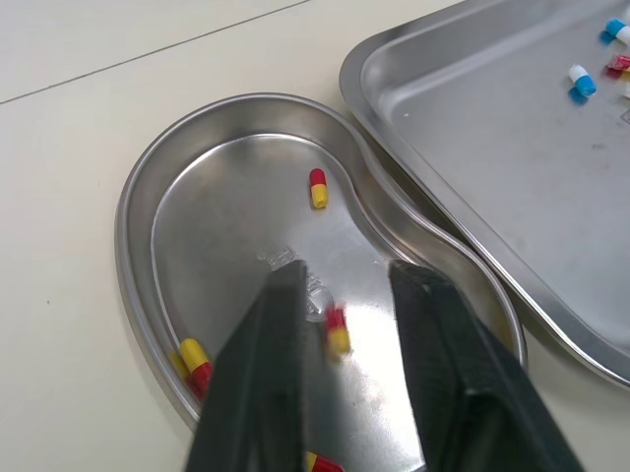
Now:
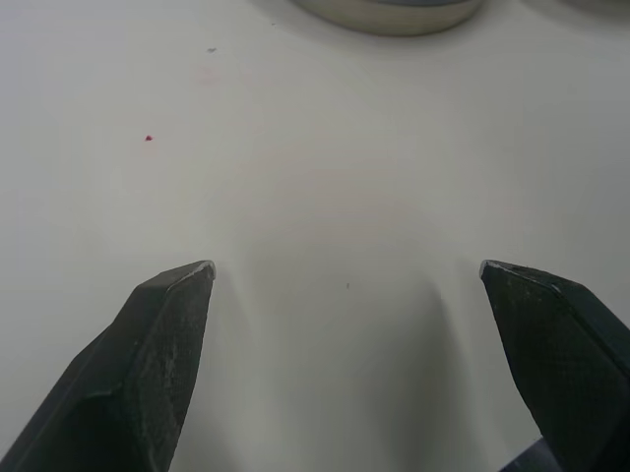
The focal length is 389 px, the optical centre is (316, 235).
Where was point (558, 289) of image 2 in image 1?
on the gripper
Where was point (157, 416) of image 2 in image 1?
on the gripper
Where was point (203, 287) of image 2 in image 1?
on the gripper
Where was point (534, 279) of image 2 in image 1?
on the gripper
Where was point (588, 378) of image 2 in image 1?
on the gripper
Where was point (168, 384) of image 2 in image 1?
on the gripper
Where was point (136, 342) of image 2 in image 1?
on the gripper
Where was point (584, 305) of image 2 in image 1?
on the gripper
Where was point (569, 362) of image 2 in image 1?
on the gripper
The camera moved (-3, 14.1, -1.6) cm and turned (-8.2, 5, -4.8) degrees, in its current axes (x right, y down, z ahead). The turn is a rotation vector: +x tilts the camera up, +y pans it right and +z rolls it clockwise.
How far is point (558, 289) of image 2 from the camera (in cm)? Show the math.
In image 1: it moves with the camera, so can't triangulate
Depth by eye: about 7.2 cm
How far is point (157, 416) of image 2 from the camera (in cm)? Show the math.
In image 1: it moves with the camera, so can't triangulate
Depth by eye: about 6.3 cm
